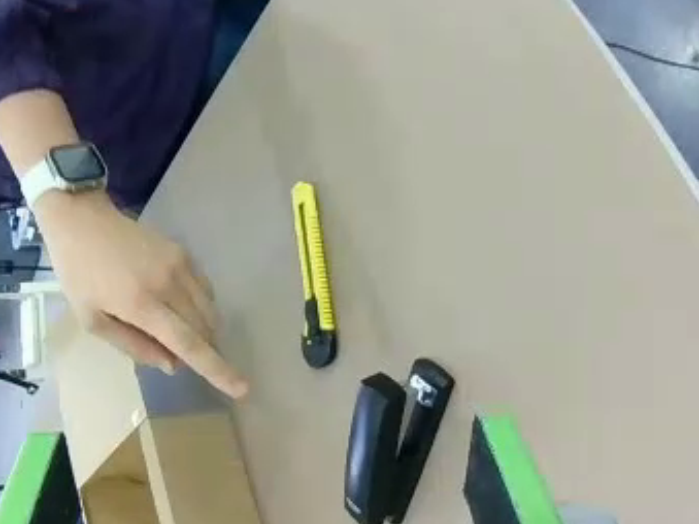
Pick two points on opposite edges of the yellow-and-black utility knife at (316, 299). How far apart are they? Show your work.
Physical span ≈ 14.2 cm
Opposite edges: (309, 184), (320, 365)
Span in the image = √((320 - 309)² + (365 - 184)²) = 181 px
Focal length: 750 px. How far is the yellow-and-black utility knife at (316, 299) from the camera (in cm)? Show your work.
Distance from the camera = focal length × physical span / span in the image = 750 × 14.2 / 181 = 58.8 cm
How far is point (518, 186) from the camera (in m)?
0.421
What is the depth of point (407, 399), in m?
0.472
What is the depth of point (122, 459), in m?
0.756
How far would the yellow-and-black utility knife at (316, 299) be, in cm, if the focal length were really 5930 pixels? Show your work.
Distance from the camera = focal length × physical span / span in the image = 5930 × 14.2 / 181 = 465.2 cm
